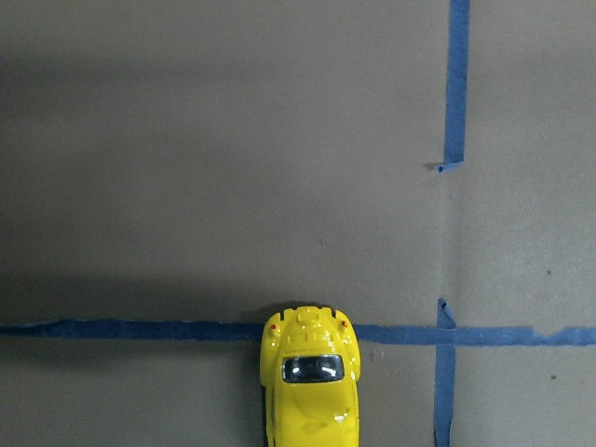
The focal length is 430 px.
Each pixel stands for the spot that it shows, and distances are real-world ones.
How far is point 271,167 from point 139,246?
0.250 feet

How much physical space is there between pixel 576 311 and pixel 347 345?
0.12m

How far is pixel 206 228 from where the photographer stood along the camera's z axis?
21.4cm

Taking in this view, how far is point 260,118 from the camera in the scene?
213mm

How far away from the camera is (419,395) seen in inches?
8.71

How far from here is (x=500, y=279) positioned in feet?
0.72

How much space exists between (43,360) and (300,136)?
0.555ft

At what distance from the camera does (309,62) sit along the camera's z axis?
21.2 cm

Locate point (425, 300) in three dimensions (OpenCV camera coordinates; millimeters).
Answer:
(64, 40, 219)

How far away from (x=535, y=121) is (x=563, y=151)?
2.1 centimetres

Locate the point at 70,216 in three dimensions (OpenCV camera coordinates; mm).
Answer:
(-112, -3, 211)

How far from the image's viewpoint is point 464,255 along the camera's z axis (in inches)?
8.63

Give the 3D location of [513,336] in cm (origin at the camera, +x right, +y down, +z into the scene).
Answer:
(11.1, 5.9, 22.2)

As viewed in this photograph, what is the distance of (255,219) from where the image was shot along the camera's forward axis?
0.704 feet

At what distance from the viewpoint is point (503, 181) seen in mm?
218

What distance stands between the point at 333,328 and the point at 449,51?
14.7 centimetres

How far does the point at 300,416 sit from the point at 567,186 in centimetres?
17.4

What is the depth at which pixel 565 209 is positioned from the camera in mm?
220
